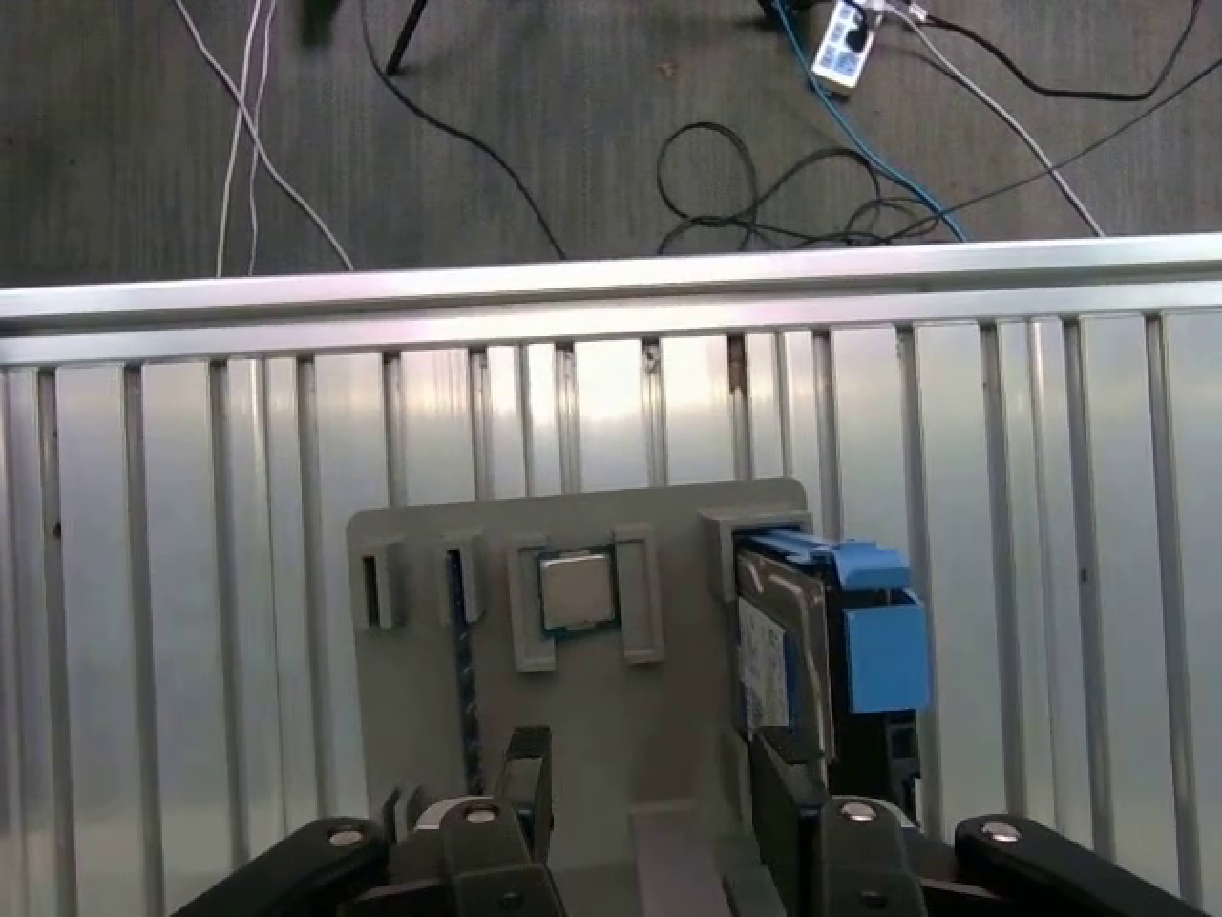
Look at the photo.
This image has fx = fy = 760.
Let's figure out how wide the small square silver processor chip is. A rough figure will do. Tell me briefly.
The small square silver processor chip: about 0.03m.

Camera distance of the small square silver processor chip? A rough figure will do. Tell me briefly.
0.33m or so.

